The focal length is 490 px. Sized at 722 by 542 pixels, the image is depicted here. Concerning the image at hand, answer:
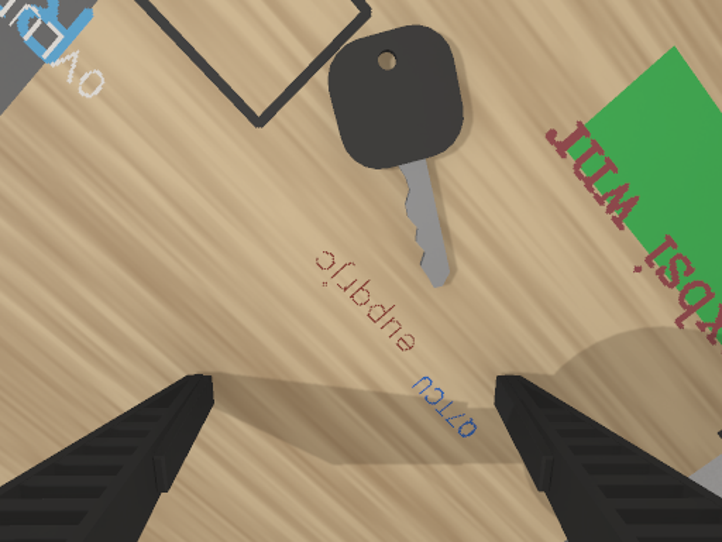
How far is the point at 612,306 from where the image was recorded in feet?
0.40

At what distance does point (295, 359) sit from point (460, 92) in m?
0.07

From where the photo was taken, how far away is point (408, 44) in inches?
4.04

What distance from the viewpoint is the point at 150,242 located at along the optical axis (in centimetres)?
11.6

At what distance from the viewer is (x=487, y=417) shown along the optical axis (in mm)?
130

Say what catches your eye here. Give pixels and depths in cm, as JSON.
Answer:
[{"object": "key", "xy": [401, 119], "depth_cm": 10.7}]

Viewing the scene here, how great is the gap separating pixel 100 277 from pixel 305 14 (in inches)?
3.05

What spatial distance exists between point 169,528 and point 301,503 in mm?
38

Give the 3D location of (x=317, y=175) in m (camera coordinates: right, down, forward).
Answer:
(-0.010, -0.022, 0.113)

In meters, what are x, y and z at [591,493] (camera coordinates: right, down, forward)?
(0.038, 0.036, 0.080)

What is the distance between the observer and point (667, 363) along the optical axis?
12.6 centimetres

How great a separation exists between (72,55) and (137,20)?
0.02 metres

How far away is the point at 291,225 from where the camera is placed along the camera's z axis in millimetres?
116

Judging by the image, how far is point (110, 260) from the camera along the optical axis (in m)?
0.12

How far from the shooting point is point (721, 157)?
0.11m
